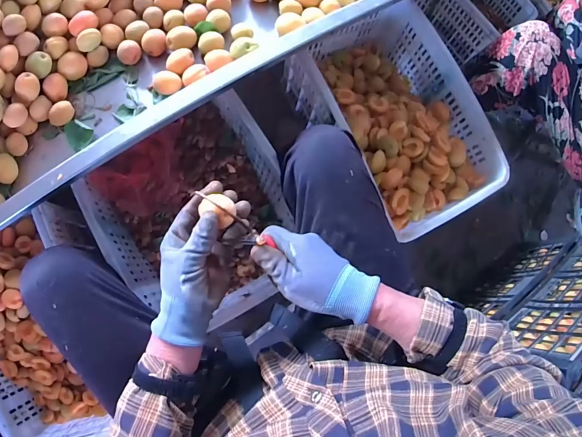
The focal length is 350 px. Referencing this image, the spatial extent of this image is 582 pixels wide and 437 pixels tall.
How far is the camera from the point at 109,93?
1.517 ft

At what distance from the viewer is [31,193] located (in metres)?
0.375

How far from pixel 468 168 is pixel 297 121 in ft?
1.518

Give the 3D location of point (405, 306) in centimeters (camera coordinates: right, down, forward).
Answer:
(12.4, 9.5, 35.2)

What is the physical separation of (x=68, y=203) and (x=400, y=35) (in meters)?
0.982

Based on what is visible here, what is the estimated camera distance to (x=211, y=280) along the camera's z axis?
0.364m

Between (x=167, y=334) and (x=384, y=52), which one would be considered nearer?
(x=167, y=334)

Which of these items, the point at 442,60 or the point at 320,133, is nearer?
the point at 320,133

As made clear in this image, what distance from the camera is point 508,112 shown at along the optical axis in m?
1.052

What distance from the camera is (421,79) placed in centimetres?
84.3

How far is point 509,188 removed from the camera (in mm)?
969

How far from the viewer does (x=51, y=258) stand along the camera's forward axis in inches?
14.04

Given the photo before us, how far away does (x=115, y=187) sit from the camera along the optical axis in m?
0.667

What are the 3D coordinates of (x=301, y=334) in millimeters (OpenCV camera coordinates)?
(18, 152, 443)

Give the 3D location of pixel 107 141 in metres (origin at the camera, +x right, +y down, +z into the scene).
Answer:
(-0.232, -0.095, 0.395)

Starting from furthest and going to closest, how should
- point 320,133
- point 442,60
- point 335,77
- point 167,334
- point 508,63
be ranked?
1. point 335,77
2. point 442,60
3. point 508,63
4. point 320,133
5. point 167,334

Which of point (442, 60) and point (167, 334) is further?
point (442, 60)

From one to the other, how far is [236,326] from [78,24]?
2.495 ft

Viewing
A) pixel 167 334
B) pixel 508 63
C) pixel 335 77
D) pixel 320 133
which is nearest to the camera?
pixel 167 334

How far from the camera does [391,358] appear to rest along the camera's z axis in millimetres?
406

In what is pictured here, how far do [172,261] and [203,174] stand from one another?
1.434 feet

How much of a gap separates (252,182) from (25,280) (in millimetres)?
561

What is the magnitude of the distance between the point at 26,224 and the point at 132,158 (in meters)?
0.293
